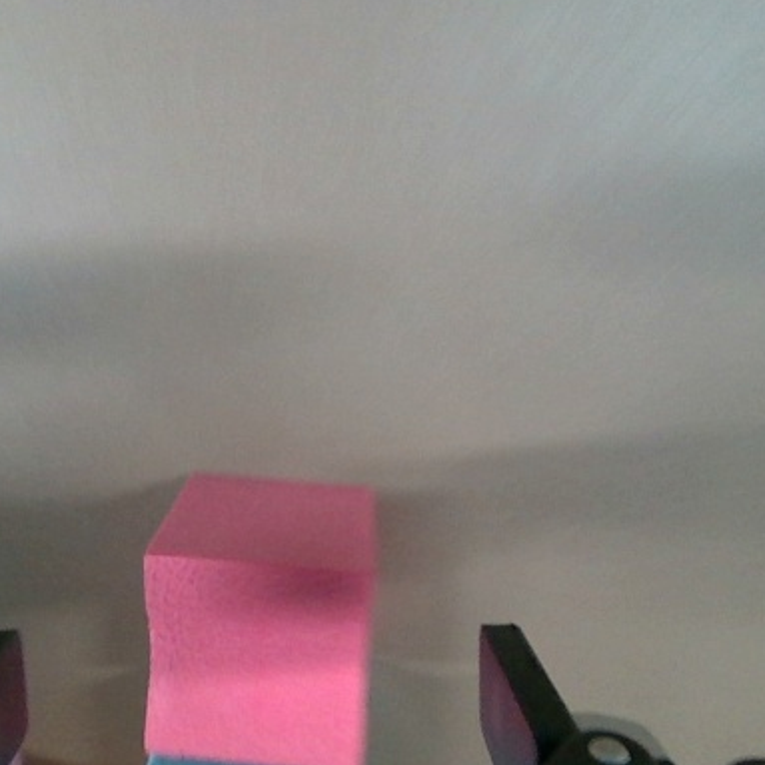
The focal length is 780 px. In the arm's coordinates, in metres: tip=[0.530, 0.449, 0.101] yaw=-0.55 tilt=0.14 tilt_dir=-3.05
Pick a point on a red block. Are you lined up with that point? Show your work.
Red block: pixel (260, 624)
Spot straight below the gripper: (280, 553)
Gap right in the picture ≈ -0.004 m
Gap up in the picture ≈ -0.016 m
Picture right, in the arm's axes = (cos(yaw), sin(yaw)) = (cos(-0.55), sin(-0.55)) = (0.853, -0.523)
Picture up, in the arm's axes = (-sin(yaw), cos(yaw)) = (0.523, 0.853)
Move = gap right × picture right + gap up × picture up = -0.004 × (0.853, -0.523) + (-0.016) × (0.523, 0.853) = (-0.012, -0.012) m
New position = tip + move = (0.530, 0.449) + (-0.012, -0.012) = (0.518, 0.437) m
Distance to move = √((-0.012)² + (-0.012)²) = 0.017 m
Lined up (within 0.02 m)? 0.017 < 0.02, so yes
